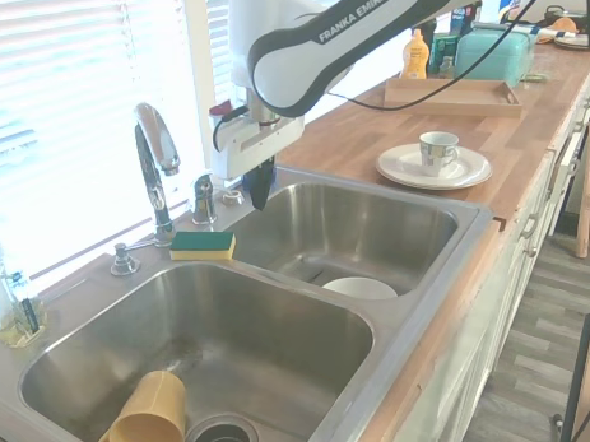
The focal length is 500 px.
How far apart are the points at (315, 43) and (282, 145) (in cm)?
27.4
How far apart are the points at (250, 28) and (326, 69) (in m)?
0.154
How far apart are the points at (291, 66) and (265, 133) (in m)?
0.208
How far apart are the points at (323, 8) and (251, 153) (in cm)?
21.8
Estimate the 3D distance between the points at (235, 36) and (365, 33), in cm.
21.2
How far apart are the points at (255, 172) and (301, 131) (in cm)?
11.4
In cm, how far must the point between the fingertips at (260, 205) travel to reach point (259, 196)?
3.0
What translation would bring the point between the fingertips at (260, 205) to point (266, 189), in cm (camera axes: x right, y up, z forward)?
1.2, 2.5, -2.5
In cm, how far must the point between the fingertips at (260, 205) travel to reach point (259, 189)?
4.7
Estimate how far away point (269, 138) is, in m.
0.771
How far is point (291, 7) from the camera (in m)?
0.629
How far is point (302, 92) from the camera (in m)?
0.573
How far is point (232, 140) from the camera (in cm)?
69.8
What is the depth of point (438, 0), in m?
0.492
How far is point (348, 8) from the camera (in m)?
0.515
